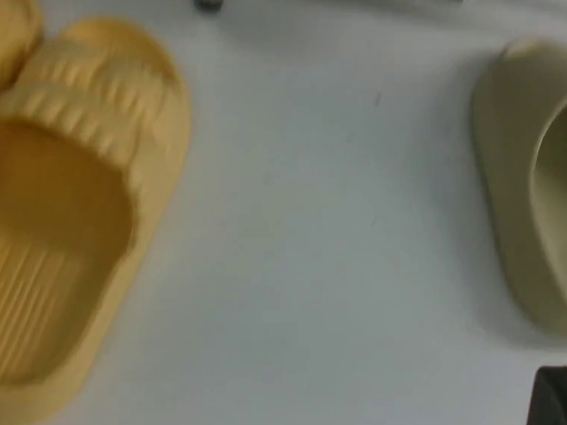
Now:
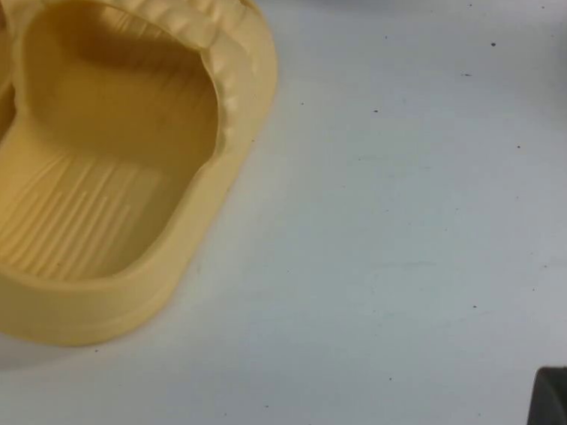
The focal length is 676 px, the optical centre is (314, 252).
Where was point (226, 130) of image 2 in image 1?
[138, 232]
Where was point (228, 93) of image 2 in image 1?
[142, 200]
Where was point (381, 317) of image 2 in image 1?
[246, 379]
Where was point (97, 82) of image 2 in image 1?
[35, 160]
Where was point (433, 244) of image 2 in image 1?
[293, 315]
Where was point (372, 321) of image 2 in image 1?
[239, 382]
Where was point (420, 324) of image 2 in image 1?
[273, 384]
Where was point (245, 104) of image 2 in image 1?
[155, 202]
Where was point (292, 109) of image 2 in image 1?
[197, 179]
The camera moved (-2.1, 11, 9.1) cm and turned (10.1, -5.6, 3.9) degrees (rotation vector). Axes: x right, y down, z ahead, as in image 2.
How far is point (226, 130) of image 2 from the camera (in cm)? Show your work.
In image 1: (138, 232)
Lens distortion: small
Without the rotation = (138, 232) rotated by (-10.1, 5.6, -3.9) degrees = (209, 361)
Shift in y = 361 - 130 = 231 px
Pixels from centre = 361 - 252 = 109 px
Depth = (focal length * move down - pixels from centre * move ahead) / shift = (676 * 11 - 109 * 9.1) / 231 = (7436 - 991.9) / 231 = 6444.1 / 231 = 27.9 cm
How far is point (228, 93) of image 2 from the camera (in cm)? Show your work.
In image 1: (142, 200)
Lens distortion: small
Without the rotation = (142, 200) rotated by (-10.1, 5.6, -3.9) degrees = (211, 329)
Shift in y = 329 - 93 = 236 px
Pixels from centre = 329 - 252 = 77 px
Depth = (focal length * move down - pixels from centre * move ahead) / shift = (676 * 11 - 77 * 9.1) / 236 = (7436 - 700.7) / 236 = 6735.3 / 236 = 28.5 cm
